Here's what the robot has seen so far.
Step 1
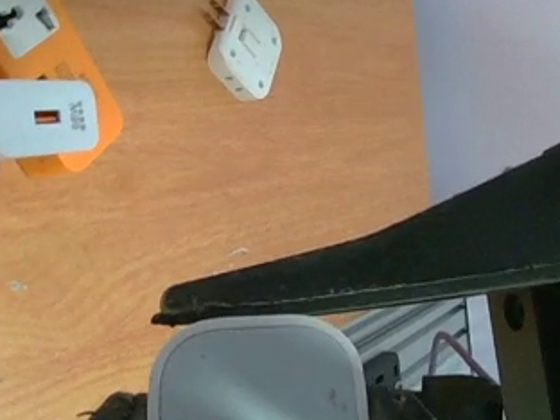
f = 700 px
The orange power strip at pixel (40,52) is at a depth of 32 cm.
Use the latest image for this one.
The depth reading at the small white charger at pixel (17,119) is 25 cm.
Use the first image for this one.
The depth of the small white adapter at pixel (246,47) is 48 cm.
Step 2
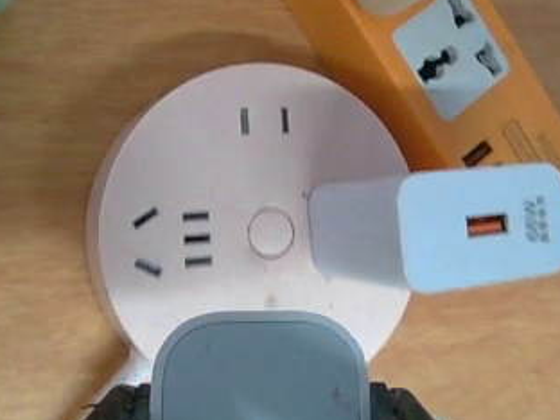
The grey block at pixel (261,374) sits 9 cm from the camera.
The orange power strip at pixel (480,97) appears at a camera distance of 23 cm.
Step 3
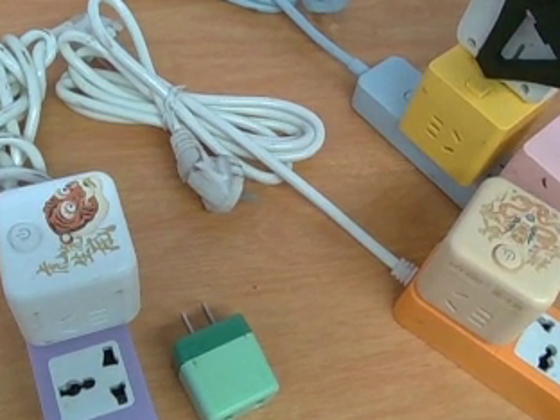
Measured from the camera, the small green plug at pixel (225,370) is 35 cm away.
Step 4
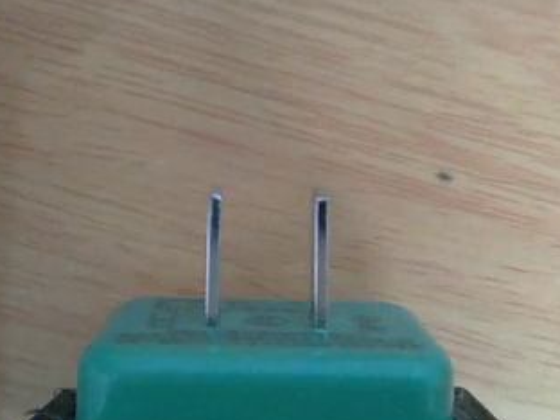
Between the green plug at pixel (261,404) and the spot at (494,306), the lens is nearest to the green plug at pixel (261,404).
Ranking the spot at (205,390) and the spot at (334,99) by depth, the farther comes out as the spot at (334,99).
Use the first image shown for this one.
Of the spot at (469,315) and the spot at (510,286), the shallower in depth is the spot at (510,286).
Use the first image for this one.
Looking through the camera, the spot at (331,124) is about 61 cm away.
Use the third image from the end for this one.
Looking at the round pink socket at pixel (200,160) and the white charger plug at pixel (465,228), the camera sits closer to the white charger plug.
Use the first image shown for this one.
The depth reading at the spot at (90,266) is 38 cm.
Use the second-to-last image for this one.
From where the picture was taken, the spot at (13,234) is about 30 cm away.
